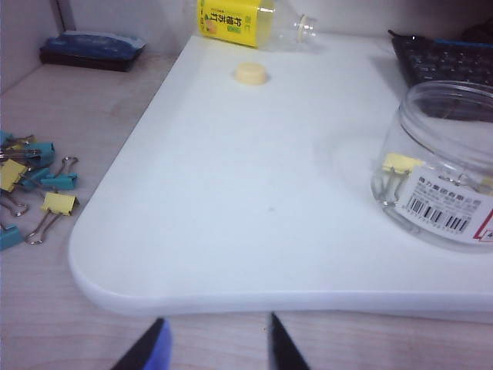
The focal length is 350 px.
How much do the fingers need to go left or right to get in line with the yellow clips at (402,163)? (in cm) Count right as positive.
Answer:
+9.9
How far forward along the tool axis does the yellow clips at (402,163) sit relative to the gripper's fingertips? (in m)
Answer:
0.131
